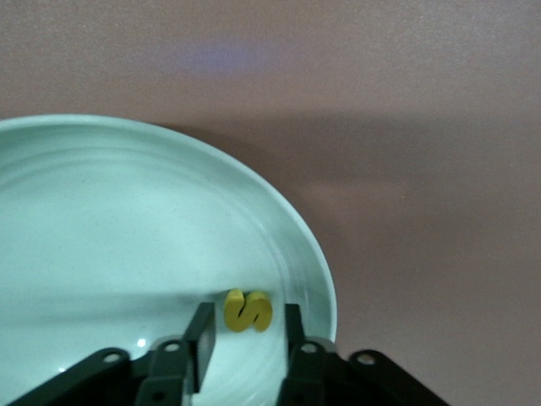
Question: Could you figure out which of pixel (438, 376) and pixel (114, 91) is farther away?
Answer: Pixel (438, 376).

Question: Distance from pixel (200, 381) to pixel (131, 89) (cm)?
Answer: 11.9 cm.

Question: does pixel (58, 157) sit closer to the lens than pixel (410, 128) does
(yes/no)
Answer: Yes.

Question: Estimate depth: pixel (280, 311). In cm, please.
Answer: 16.9 cm.

